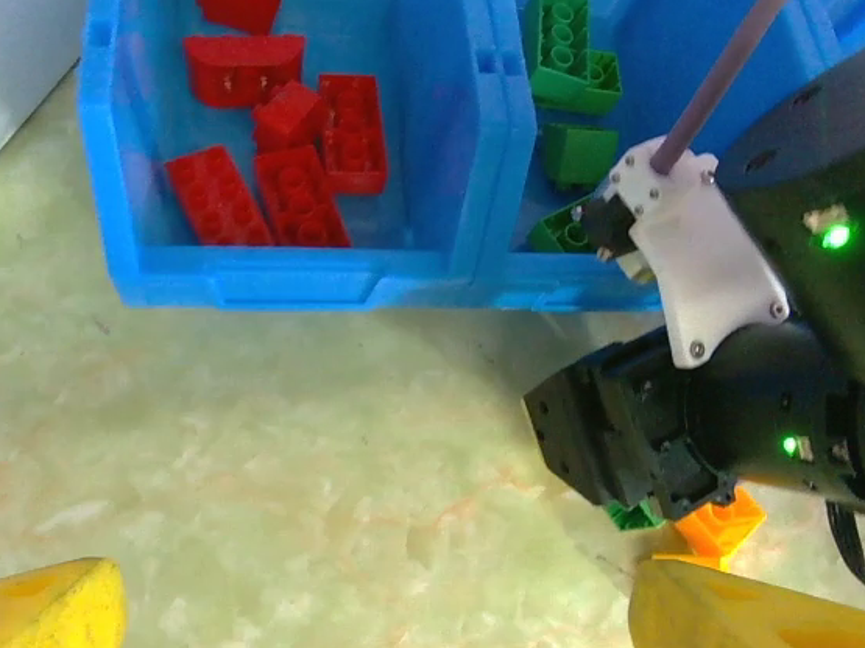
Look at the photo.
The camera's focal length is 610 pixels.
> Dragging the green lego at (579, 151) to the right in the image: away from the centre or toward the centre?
Away from the centre
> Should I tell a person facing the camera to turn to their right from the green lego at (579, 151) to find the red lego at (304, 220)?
Yes
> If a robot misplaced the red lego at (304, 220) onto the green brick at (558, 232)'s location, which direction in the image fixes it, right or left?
Left
